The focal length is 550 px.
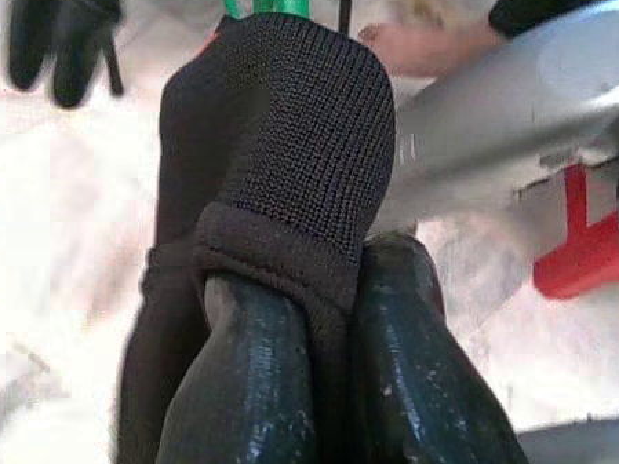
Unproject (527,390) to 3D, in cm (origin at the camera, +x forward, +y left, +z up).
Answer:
(88.5, -34.2, -25.1)

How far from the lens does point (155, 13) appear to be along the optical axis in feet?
3.387

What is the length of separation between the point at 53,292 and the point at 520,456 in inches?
35.37

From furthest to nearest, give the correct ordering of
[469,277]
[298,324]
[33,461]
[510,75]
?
1. [469,277]
2. [33,461]
3. [510,75]
4. [298,324]

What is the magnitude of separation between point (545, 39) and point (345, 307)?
292 millimetres

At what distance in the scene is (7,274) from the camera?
855mm

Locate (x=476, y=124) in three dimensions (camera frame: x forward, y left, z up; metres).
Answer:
(0.337, -0.099, 0.064)

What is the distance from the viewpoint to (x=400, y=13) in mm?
1091

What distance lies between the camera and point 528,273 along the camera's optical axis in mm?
937

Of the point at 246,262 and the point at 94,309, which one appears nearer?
the point at 246,262

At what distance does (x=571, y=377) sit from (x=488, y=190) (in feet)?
2.190

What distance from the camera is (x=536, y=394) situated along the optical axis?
0.884 meters

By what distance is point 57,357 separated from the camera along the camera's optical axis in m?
0.818

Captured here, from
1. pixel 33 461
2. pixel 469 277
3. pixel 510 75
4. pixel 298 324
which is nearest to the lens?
pixel 298 324

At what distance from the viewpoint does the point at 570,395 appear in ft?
2.915

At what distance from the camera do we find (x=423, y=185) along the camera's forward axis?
1.240 feet

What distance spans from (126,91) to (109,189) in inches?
7.57

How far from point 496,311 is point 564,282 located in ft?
0.361

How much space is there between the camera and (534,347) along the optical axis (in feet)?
2.969

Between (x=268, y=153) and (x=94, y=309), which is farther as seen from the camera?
(x=94, y=309)

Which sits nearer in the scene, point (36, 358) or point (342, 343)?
point (342, 343)

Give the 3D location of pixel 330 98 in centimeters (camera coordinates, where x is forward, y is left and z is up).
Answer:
(9.0, -0.3, 2.1)
